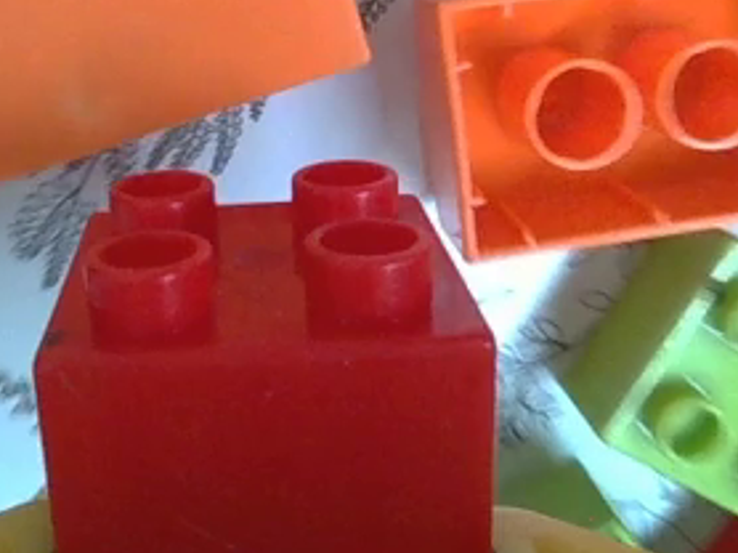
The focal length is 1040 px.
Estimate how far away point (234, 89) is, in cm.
11.1
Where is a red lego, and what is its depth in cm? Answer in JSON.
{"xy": [264, 373], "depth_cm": 7.1}
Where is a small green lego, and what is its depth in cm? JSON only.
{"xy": [731, 373], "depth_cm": 13.2}
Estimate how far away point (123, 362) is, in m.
0.070
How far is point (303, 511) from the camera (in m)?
0.073
